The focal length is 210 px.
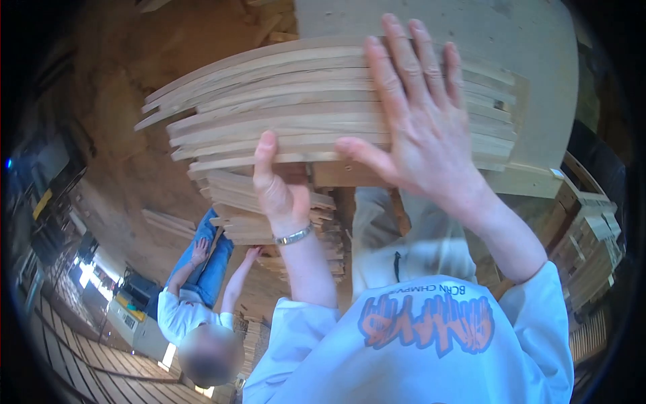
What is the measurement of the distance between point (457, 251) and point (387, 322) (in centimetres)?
29.7

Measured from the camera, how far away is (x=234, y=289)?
2.940 ft

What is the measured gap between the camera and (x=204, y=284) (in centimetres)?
101.6

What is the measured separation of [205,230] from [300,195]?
104.4cm

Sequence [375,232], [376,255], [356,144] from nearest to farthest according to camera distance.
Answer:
1. [356,144]
2. [376,255]
3. [375,232]

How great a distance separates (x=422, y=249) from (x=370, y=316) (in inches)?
10.50

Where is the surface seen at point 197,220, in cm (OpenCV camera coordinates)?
(-120.8, 8.3, 173.2)

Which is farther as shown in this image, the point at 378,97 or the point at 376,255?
the point at 376,255

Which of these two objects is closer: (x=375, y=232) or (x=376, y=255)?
(x=376, y=255)

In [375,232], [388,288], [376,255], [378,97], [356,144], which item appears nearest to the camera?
[378,97]

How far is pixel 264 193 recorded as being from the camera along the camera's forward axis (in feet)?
0.750

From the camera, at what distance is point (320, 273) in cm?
30.9

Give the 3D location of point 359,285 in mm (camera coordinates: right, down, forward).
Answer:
(95, 188, 501)

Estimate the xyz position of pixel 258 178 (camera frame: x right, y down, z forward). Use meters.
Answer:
(-0.071, -0.036, 0.218)

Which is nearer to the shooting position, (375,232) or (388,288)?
(388,288)

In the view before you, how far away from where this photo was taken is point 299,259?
29.9cm

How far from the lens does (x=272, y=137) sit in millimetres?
201

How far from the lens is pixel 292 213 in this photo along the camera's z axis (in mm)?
257

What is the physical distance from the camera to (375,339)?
0.207m

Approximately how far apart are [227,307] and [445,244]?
3.159 feet

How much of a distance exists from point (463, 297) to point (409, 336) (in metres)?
0.106

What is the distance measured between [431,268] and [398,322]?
242 mm

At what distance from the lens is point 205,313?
752 mm
